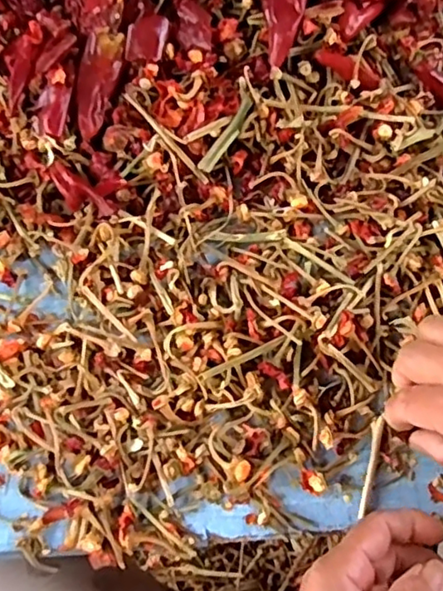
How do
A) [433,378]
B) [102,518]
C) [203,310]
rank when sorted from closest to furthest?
[433,378]
[102,518]
[203,310]

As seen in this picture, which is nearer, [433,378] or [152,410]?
[433,378]

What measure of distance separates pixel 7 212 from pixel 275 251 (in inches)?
7.32

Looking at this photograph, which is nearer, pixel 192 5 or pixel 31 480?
pixel 31 480

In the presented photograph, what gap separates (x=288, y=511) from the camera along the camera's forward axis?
0.341 metres

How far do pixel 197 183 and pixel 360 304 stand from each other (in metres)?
0.139

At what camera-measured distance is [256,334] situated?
361 millimetres

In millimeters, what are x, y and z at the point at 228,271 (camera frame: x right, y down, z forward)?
(5, -16, 382)

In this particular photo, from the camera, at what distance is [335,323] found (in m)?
0.351

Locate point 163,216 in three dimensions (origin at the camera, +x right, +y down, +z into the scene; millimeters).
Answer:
(-38, -54, 400)

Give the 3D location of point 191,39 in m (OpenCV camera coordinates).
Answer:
(-0.021, -0.181, 0.412)

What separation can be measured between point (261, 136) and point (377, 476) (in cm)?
23.7

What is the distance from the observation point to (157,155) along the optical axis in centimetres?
39.5

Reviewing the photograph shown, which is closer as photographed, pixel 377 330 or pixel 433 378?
pixel 433 378

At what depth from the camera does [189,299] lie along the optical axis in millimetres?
379

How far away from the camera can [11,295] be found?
15.72 inches

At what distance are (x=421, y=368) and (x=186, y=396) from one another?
13.9cm

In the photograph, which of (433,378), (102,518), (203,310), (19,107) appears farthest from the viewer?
(19,107)

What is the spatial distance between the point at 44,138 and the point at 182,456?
0.232 meters

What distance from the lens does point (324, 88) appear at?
42.5 centimetres

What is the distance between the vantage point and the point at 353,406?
354mm

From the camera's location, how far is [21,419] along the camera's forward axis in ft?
1.198

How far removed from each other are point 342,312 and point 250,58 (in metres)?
0.204
